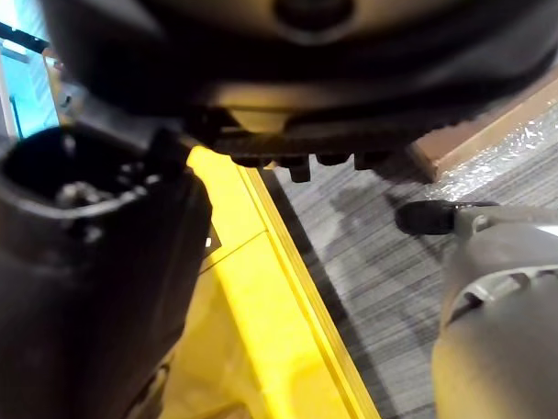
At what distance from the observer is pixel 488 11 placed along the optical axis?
42 mm

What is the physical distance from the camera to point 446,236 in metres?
0.566

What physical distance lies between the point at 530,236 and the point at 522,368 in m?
0.091

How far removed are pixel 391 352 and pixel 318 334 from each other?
26.7 centimetres

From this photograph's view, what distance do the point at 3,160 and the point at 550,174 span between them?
69.5 cm

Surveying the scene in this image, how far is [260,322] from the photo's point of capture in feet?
1.609

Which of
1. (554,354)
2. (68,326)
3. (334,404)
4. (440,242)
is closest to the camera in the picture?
(68,326)

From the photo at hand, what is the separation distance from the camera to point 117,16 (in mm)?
43

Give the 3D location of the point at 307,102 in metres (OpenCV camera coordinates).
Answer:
(0.005, -0.020, 0.053)

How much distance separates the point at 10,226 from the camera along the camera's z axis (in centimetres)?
3.9

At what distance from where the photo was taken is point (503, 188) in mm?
523

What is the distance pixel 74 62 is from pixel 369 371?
0.741 metres

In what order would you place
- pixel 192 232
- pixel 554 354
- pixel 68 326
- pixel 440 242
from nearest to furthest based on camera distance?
pixel 68 326 → pixel 192 232 → pixel 554 354 → pixel 440 242

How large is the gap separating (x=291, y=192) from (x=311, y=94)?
682 millimetres

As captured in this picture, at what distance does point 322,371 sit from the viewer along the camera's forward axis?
43.2cm

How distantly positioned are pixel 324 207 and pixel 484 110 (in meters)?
0.628

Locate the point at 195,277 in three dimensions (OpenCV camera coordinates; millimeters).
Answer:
(-20, 17, 68)

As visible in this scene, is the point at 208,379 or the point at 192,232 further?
the point at 208,379

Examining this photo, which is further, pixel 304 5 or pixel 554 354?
pixel 554 354

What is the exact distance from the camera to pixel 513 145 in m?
0.514

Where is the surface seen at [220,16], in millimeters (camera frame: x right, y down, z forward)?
(-9, -29, 43)

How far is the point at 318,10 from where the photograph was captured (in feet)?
0.140

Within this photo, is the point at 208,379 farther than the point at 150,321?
Yes
